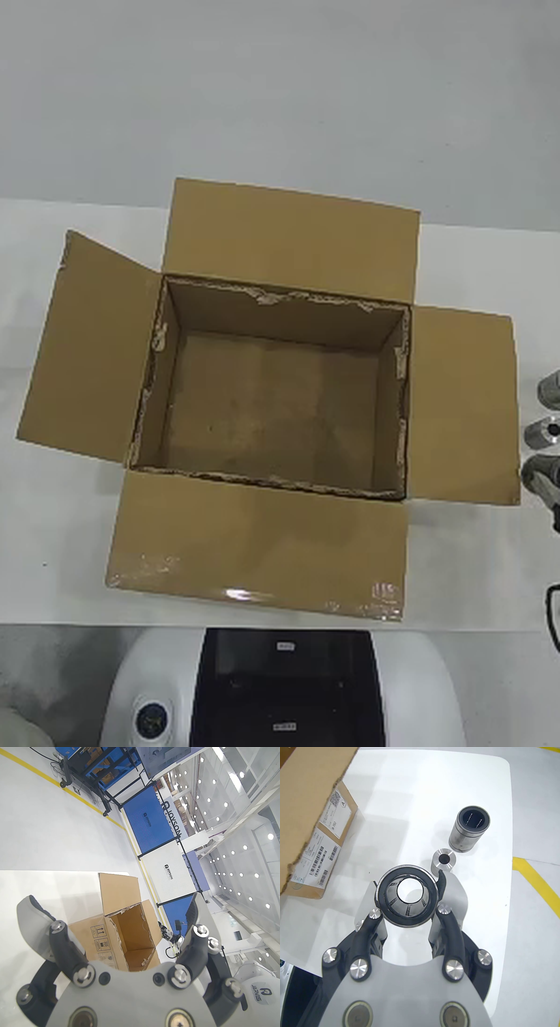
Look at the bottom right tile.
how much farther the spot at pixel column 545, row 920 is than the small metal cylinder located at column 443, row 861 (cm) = 56.9
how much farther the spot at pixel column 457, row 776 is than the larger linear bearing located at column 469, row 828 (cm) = 10.0
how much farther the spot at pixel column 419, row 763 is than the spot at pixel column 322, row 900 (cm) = 5.3
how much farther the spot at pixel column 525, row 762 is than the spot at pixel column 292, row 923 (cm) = 85.1
